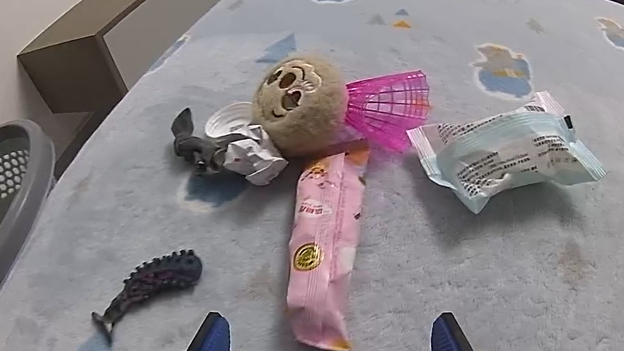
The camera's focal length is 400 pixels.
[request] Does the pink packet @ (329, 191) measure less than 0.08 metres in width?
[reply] yes
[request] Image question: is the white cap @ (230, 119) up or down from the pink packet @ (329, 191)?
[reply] up
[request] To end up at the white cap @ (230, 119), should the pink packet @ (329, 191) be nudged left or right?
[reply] left
